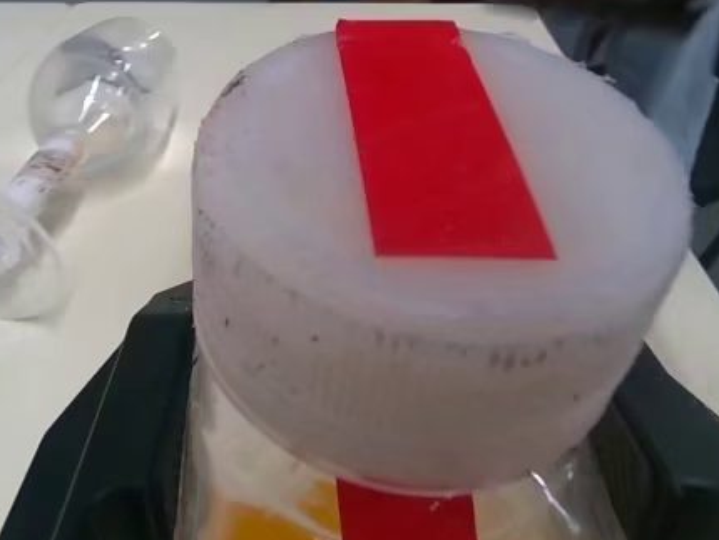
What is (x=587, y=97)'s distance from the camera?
0.225 ft

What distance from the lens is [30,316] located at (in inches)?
10.78

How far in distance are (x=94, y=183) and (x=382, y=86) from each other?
1.066ft

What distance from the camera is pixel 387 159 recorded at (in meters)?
0.059

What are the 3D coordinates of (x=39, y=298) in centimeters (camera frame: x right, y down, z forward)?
(-14.0, 1.3, 28.1)

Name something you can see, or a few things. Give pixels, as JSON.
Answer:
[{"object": "wine glass", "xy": [47, 176]}]

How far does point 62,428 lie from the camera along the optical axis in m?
0.063

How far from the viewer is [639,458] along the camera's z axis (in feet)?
0.217

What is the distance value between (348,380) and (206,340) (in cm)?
1.7

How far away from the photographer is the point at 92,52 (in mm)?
336

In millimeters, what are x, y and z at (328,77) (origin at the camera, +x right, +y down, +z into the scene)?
(-3, -19, 66)

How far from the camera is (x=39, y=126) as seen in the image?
32.7 cm

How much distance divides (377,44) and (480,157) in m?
0.019

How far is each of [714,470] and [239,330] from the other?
4.6cm

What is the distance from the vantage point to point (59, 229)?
320mm
